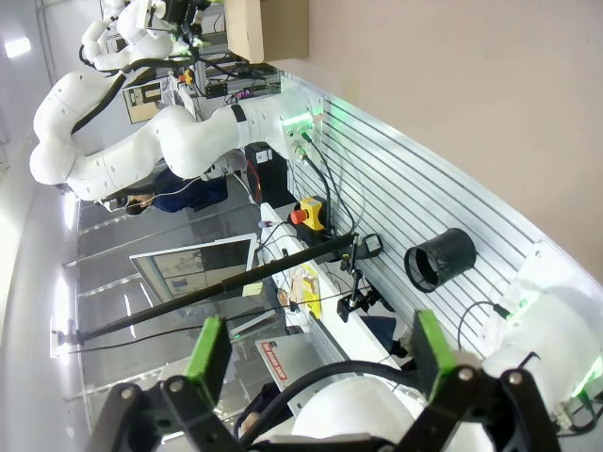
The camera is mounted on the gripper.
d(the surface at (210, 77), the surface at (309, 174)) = 1.689 m
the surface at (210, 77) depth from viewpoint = 2.211 m
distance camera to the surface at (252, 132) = 0.812 m
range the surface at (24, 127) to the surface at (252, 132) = 4.056 m
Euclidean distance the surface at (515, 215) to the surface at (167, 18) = 0.759 m
